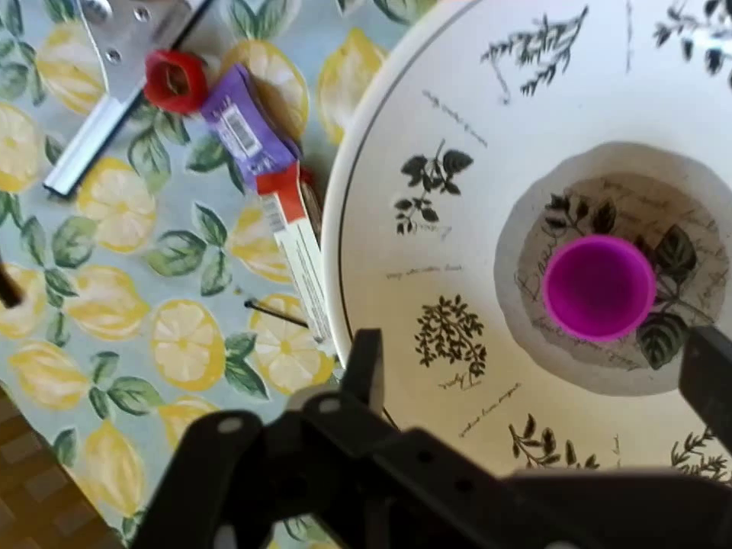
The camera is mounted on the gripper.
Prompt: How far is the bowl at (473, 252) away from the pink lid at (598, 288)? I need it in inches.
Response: 3.1 in

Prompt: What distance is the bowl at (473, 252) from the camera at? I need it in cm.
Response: 35.3 cm

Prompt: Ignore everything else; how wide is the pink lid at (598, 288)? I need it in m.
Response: 0.063 m

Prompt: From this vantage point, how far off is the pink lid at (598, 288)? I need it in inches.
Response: 12.8 in

